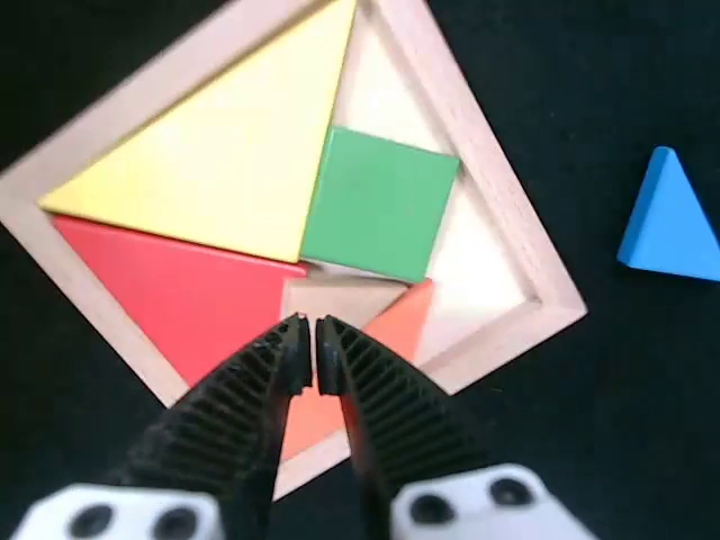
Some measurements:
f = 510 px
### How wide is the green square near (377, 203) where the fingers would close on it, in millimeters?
Approximately 36 mm.

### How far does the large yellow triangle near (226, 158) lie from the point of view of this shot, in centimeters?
Approximately 13.8 cm.

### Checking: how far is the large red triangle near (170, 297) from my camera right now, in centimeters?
Approximately 14.5 cm.

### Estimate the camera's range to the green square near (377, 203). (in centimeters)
Approximately 14.1 cm.

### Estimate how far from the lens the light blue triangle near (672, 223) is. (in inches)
Approximately 5.7 in.

